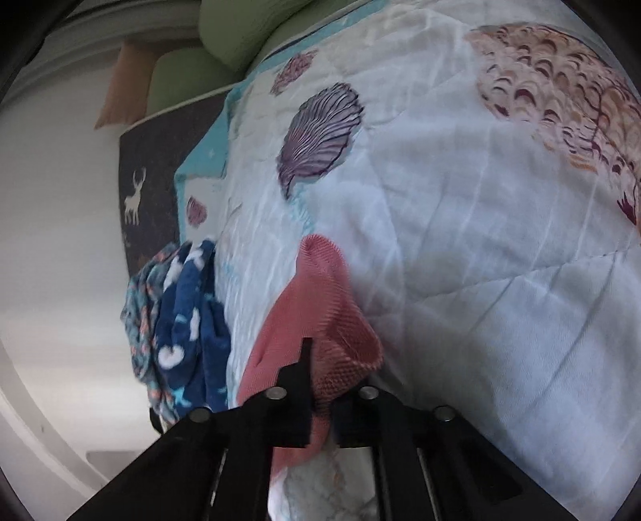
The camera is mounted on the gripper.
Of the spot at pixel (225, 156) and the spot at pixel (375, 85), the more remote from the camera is the spot at pixel (225, 156).
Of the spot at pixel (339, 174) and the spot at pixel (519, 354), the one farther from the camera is the spot at pixel (339, 174).
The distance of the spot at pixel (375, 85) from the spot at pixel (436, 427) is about 7 in.
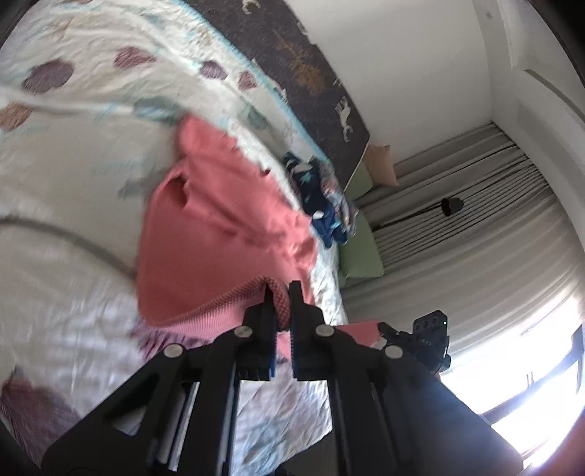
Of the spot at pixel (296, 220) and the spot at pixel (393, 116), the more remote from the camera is the spot at pixel (393, 116).
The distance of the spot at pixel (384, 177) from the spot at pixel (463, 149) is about 33 in.
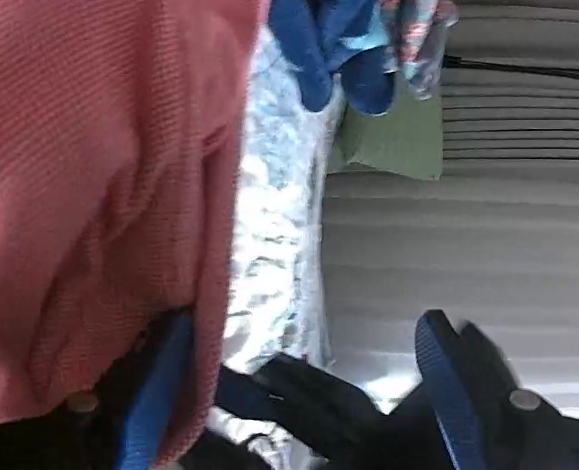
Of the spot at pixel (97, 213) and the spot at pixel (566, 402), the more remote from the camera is the spot at pixel (566, 402).
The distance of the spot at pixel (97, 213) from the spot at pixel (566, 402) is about 53 in.
